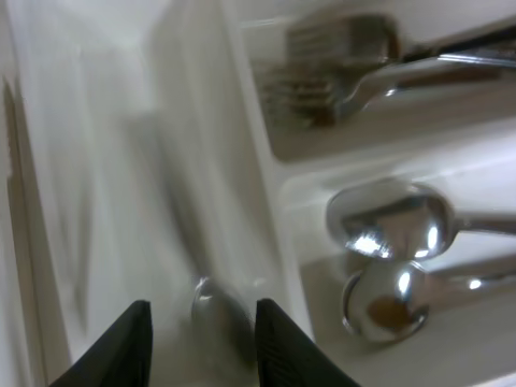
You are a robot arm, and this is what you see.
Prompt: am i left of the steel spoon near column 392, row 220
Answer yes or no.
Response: yes

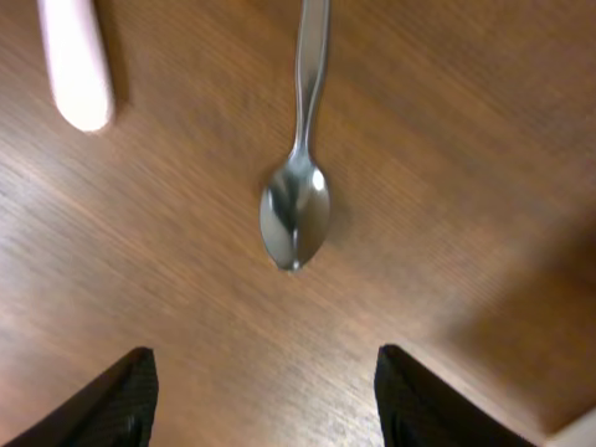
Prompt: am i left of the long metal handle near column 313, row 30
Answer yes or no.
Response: yes

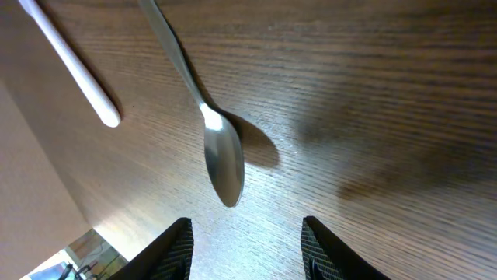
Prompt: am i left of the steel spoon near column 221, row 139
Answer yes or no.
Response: no

